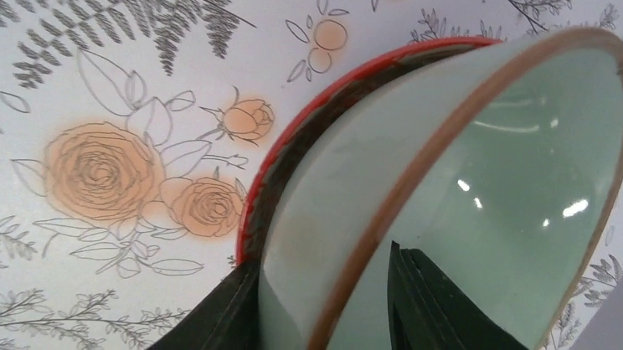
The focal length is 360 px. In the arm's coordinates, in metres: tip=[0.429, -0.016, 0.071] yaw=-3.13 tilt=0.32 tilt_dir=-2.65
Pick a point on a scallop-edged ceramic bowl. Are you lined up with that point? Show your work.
Scallop-edged ceramic bowl: at (467, 166)
Where the gripper would land: (285, 191)
Offset right in the image ≈ 0.070 m
Offset up in the image ≈ 0.012 m
Image right, in the arm's axes = (cos(yaw), sin(yaw)) = (cos(-3.13), sin(-3.13)) = (-1.000, -0.012)
Image up, in the arm's axes = (-sin(yaw), cos(yaw)) = (0.012, -1.000)
Move = offset right × image right + offset up × image up = 0.070 × (-1.000, -0.012) + 0.012 × (0.012, -1.000) = (-0.070, -0.013) m
New position = tip + move = (0.429, -0.016) + (-0.070, -0.013) = (0.359, -0.029) m
Distance to move = √((-0.070)² + (-0.013)²) = 0.071 m
Lined up (within 0.02 m)? 0.071 ≥ 0.02, so no
